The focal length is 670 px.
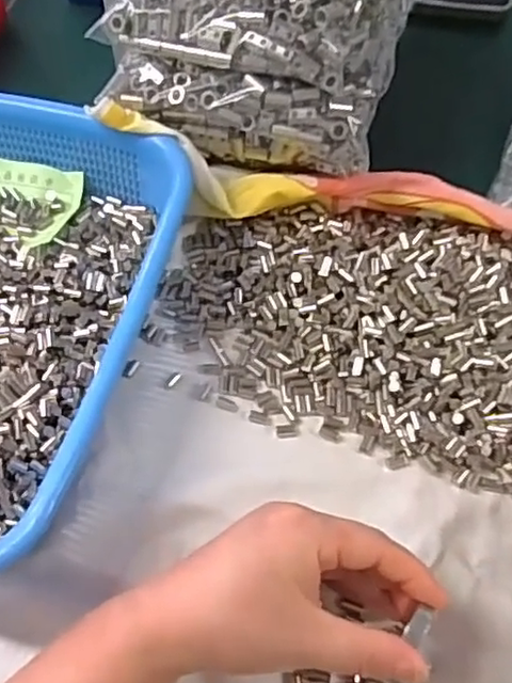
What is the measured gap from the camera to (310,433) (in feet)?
1.29

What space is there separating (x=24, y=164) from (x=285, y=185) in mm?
180

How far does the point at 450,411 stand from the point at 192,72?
0.799 ft

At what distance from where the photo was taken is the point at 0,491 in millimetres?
337

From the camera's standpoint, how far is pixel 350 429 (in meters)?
0.40

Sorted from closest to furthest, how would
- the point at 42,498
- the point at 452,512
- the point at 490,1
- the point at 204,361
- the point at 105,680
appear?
the point at 105,680
the point at 42,498
the point at 452,512
the point at 204,361
the point at 490,1

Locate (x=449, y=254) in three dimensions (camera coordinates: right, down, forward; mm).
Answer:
(112, -51, 428)

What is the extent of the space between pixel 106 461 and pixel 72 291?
10.5 centimetres

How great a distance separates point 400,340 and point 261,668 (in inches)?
8.11

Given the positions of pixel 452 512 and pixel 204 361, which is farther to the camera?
pixel 204 361

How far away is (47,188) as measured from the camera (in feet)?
1.46

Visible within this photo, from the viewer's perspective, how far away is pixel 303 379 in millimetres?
409

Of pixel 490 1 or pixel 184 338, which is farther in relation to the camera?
pixel 490 1

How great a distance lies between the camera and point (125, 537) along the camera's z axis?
0.36 m

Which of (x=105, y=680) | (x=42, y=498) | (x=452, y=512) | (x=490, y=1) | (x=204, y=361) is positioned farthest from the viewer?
(x=490, y=1)

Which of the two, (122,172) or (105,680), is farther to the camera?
(122,172)

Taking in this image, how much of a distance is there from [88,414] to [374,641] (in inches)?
6.37

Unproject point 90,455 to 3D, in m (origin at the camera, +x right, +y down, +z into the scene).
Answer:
(-0.097, 0.066, 0.378)

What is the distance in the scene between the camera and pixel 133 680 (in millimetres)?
266

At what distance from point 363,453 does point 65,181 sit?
0.26m

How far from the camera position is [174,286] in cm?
43.8

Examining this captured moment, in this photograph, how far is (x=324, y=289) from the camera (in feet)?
1.39

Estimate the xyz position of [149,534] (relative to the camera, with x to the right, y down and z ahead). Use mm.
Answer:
(-59, 105, 357)
